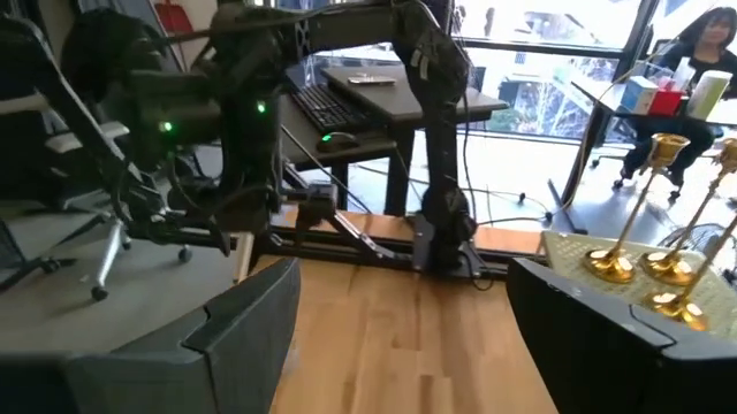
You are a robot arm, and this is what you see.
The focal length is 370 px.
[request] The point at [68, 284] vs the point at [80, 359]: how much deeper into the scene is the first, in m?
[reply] 1.76 metres
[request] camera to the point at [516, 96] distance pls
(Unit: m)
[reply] 3.65 metres
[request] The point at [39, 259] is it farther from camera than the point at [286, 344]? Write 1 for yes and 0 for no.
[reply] 1
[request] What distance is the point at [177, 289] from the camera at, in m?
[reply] 1.79 metres
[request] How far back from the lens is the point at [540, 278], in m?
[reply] 0.09 metres
